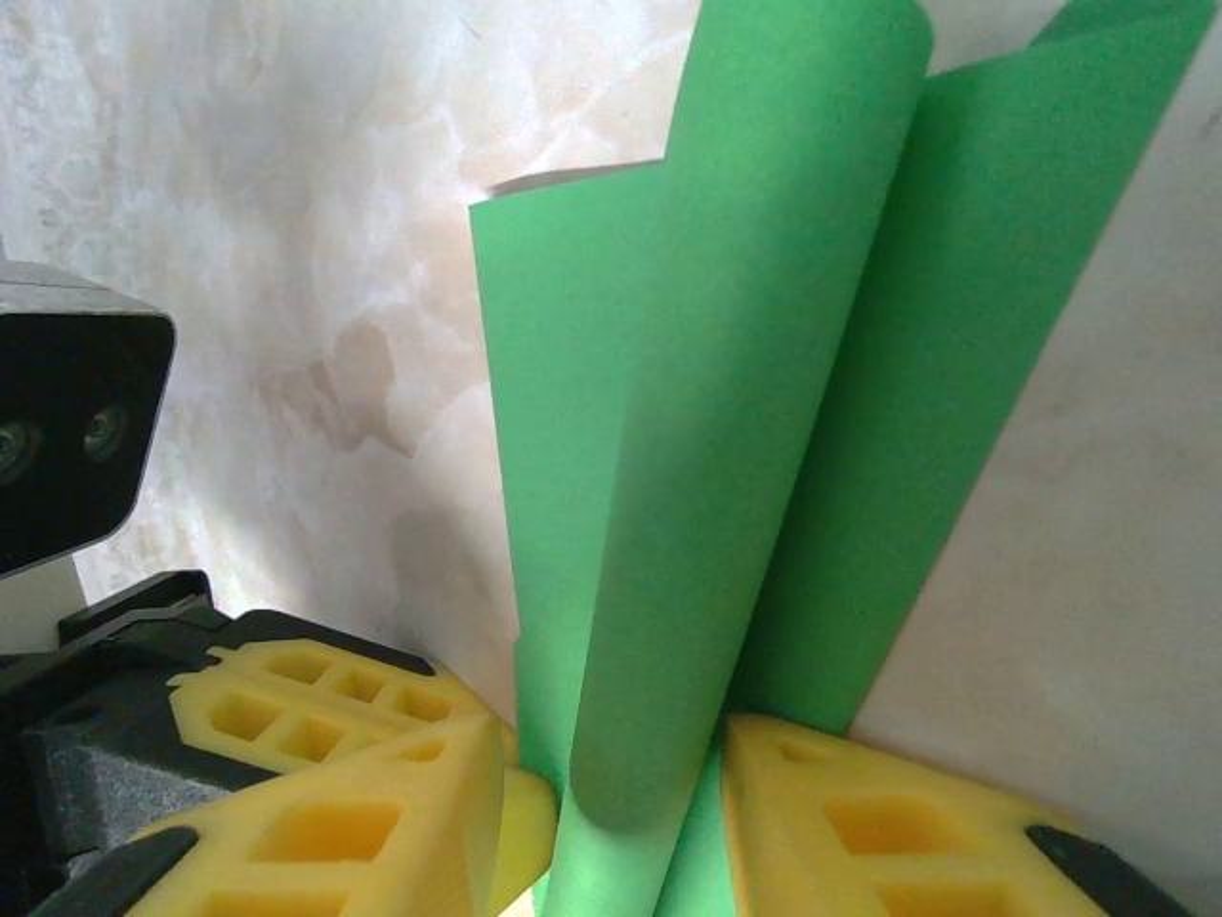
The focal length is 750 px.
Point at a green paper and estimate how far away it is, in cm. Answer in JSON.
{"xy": [1024, 142], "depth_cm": 6.1}
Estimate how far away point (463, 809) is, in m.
0.073
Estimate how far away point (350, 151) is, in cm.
14.1
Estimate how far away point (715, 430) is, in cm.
6.7
